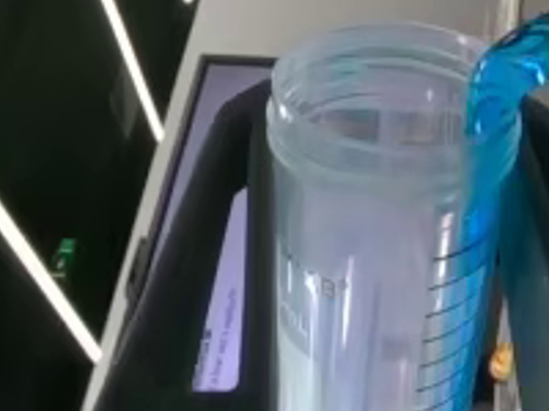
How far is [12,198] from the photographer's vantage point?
516.9 centimetres

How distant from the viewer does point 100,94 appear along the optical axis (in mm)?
5728

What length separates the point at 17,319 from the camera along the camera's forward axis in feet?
17.317

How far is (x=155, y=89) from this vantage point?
6.177m

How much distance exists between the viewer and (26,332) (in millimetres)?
5354

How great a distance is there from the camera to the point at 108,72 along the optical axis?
5.758m

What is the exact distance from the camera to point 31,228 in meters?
5.328

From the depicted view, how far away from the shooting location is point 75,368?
5746 mm
